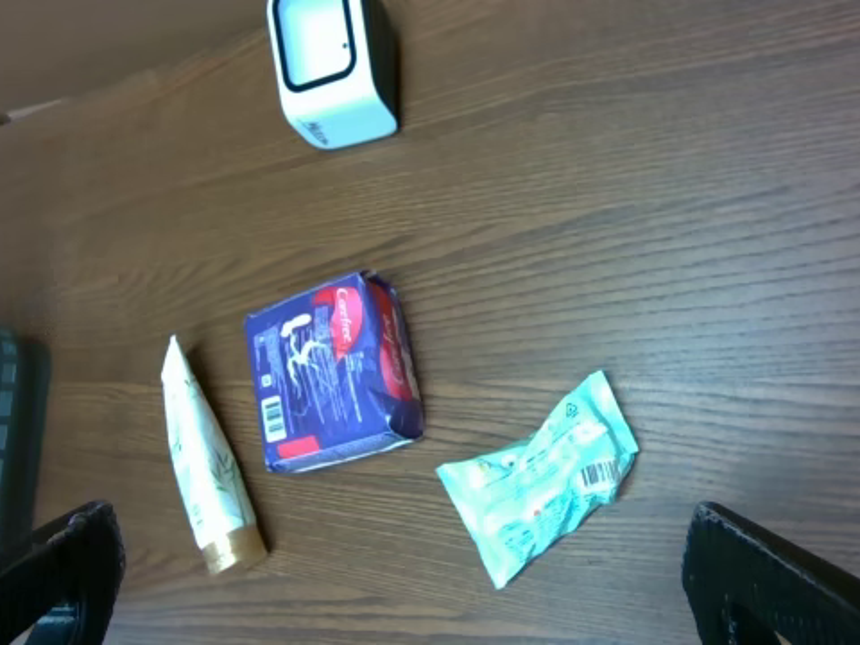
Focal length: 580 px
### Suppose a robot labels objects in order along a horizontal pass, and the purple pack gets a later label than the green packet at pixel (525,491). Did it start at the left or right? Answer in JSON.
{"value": "right"}

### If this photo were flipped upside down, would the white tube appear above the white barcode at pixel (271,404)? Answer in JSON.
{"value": "yes"}

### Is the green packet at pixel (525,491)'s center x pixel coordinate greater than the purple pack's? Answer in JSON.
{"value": "yes"}

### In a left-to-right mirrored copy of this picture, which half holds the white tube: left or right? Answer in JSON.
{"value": "right"}

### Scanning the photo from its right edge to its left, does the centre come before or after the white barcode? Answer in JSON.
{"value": "before"}

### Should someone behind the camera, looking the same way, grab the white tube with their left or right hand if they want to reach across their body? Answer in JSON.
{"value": "right"}

